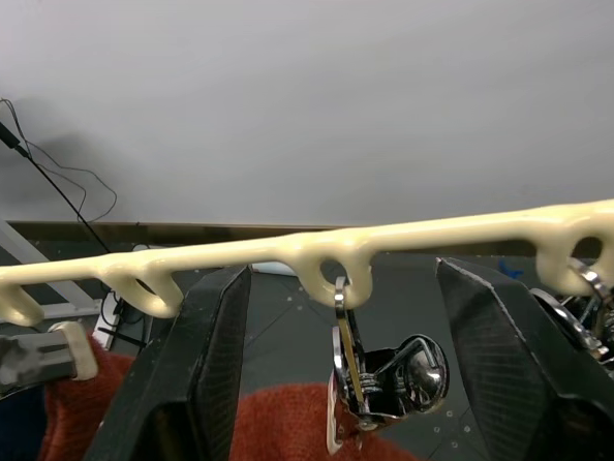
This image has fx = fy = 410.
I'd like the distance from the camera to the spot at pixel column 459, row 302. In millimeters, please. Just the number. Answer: 92
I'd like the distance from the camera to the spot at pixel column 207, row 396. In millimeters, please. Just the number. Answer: 64
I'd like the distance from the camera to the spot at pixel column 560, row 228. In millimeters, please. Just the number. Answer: 78
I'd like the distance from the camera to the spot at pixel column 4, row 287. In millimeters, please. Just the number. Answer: 118
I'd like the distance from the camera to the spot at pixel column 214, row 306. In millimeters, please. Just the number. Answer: 75
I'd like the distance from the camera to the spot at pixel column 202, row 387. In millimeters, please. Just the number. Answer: 62
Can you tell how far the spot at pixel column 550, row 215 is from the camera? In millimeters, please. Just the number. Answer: 80
